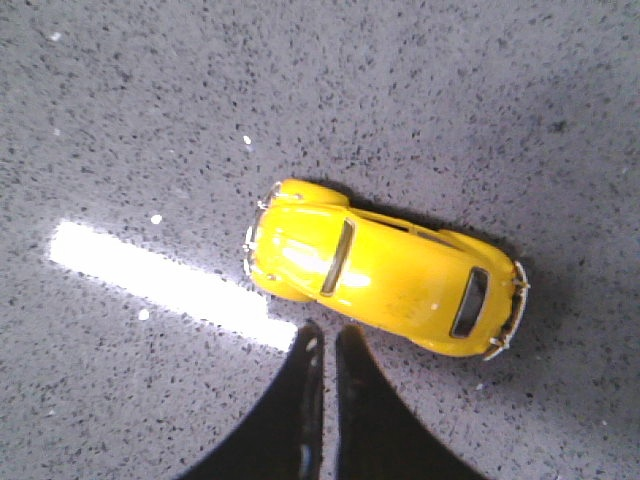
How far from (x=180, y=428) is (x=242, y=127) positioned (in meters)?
0.139

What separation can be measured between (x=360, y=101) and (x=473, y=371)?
12.7 cm

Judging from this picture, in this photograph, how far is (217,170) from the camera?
0.224 meters

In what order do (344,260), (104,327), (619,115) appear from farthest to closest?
(104,327) > (619,115) > (344,260)

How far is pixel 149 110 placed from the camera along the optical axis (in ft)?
0.746

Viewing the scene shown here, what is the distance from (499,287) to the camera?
18.9 cm

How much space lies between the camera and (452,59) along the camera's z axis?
21.5 cm

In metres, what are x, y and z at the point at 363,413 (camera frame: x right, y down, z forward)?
(0.006, 0.029, 0.078)

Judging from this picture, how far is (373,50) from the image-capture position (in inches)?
8.59

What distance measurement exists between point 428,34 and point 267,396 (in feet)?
0.602

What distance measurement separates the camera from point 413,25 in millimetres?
217

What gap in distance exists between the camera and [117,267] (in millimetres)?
227

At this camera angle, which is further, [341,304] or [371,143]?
[371,143]

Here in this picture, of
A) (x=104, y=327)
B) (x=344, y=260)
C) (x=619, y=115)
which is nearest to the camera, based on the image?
(x=344, y=260)

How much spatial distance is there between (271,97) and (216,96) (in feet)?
0.084

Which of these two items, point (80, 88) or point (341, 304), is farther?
point (80, 88)

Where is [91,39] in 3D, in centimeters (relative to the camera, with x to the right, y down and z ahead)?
(-10.9, -8.9, 23.1)

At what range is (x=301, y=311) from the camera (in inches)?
8.67

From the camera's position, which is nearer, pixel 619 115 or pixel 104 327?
pixel 619 115

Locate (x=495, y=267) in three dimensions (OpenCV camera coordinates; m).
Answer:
(0.067, 0.015, 0.191)

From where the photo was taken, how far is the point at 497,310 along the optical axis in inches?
7.50

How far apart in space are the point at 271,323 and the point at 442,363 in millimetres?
77

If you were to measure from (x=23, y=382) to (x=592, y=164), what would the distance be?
273 mm
